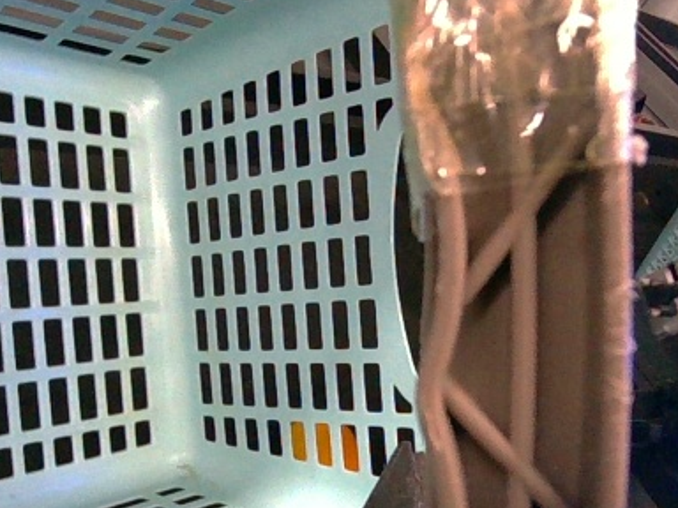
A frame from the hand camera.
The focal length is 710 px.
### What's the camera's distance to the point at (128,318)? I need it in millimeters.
Estimated at 343 millimeters.

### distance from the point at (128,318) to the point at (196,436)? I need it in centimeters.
It comes to 6.7 centimeters.

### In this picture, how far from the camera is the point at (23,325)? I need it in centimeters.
Its depth is about 31.2 centimeters.

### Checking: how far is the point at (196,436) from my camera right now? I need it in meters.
It's about 0.348 meters away.

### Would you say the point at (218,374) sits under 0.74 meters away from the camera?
yes

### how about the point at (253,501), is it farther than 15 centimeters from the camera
yes

